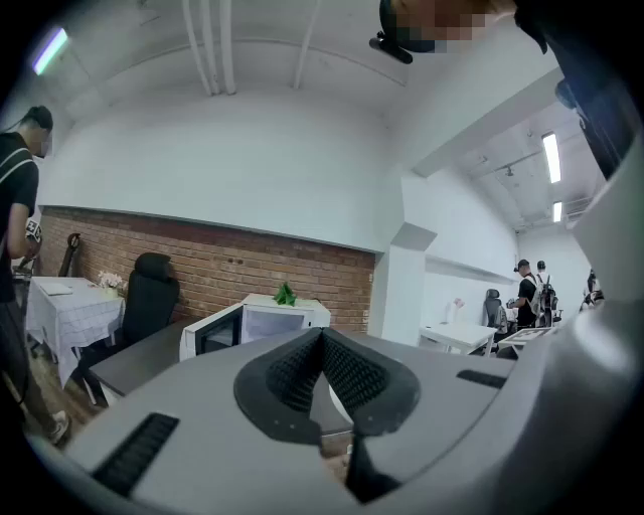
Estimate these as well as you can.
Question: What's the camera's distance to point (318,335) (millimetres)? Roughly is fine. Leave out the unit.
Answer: 98

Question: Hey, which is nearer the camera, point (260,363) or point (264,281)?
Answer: point (260,363)

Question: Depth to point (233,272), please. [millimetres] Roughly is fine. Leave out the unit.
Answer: 968

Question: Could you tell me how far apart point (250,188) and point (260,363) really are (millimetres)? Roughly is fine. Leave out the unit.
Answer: 1102

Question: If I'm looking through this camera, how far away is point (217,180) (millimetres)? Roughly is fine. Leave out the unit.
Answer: 866

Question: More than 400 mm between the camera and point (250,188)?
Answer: yes

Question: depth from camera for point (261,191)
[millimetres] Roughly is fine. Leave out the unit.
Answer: 943

